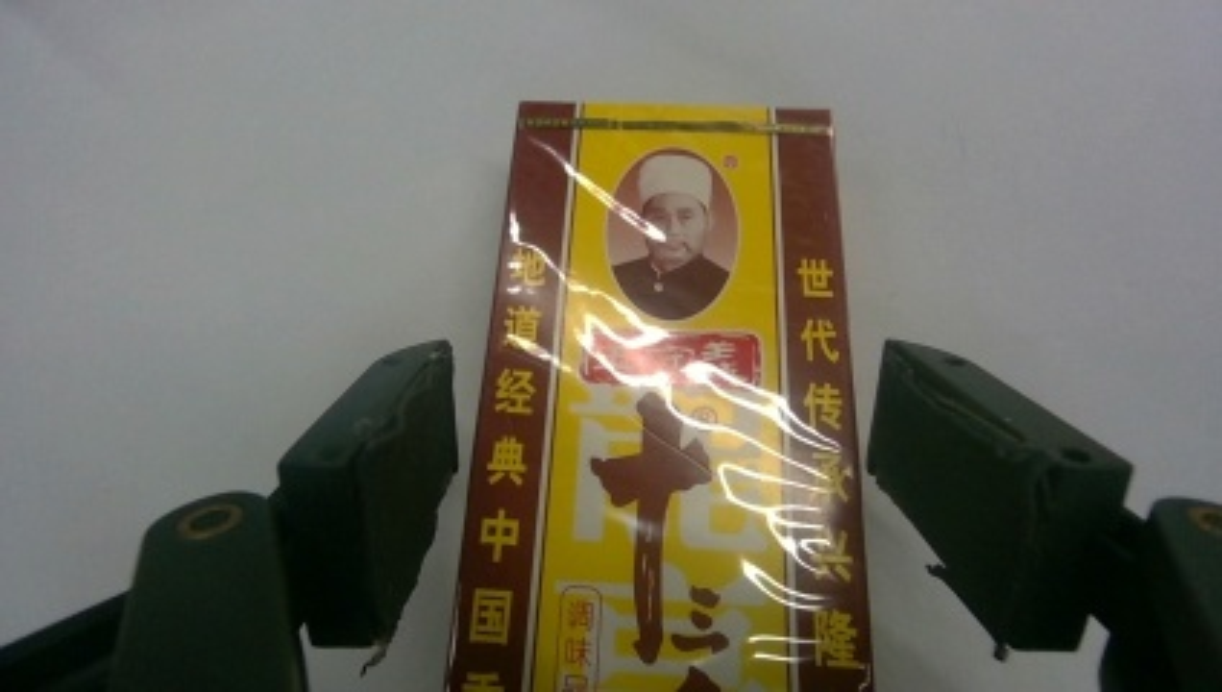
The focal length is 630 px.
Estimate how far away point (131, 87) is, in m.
0.156
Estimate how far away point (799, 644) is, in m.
0.087
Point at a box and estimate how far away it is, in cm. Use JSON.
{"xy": [664, 569], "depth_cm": 9.0}
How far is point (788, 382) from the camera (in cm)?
9.9
